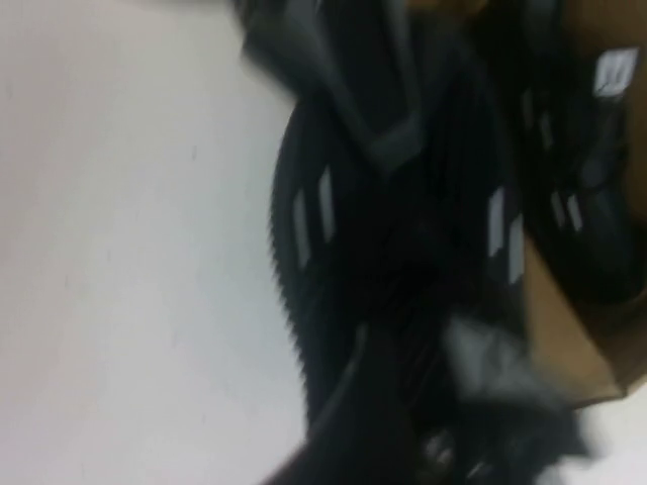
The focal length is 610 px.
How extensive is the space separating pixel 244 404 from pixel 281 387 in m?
0.029

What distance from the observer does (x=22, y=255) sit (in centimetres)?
40.1

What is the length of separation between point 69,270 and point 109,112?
120mm

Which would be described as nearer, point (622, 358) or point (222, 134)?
point (622, 358)

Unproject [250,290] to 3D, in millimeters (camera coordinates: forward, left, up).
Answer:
(442, 47, -30)

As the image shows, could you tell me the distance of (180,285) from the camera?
42.6 centimetres

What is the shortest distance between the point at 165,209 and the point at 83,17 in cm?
15.8

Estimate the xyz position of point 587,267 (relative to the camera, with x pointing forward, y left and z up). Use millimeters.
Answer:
(446, -198, -13)

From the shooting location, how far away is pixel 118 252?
42.1cm

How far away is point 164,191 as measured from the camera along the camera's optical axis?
443 millimetres

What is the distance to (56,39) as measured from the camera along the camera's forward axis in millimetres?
445

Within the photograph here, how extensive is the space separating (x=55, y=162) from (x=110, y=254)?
0.245 feet

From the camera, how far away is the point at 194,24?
1.591 feet

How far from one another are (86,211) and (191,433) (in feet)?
0.549

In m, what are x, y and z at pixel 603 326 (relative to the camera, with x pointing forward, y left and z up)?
(0.435, -0.204, -0.055)

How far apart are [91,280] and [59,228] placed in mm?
41

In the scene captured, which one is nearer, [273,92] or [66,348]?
[66,348]

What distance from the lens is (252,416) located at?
16.40 inches

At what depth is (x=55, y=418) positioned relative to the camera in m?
0.381

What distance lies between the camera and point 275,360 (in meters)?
0.435
